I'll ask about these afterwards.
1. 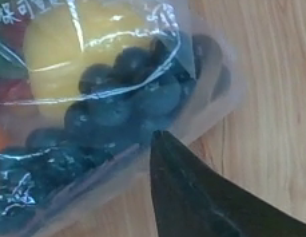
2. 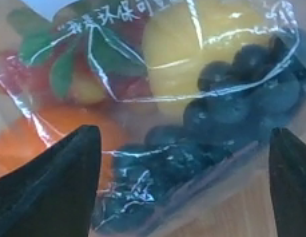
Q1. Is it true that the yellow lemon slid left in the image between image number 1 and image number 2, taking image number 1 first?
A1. no

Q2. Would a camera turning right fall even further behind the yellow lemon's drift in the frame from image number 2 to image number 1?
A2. yes

